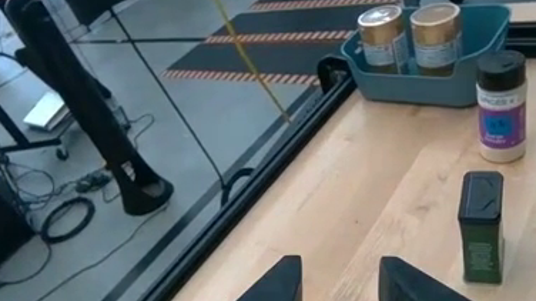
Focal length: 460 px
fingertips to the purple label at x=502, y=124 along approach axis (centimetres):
36.9
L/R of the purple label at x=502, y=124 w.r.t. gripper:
right
